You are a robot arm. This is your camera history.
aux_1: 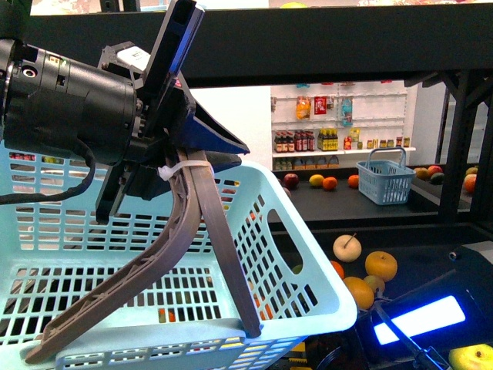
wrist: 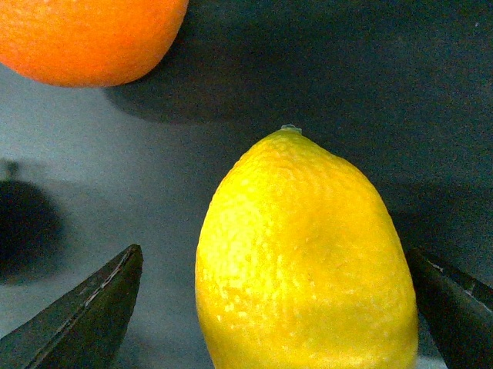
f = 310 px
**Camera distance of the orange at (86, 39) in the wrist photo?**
About 9.3 cm from the camera.

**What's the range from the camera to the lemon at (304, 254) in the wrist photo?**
Approximately 6.9 cm.

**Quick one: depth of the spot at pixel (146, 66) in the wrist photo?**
It's about 12.3 cm away.

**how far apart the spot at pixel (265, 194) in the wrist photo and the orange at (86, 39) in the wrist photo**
The distance is about 7.4 cm.

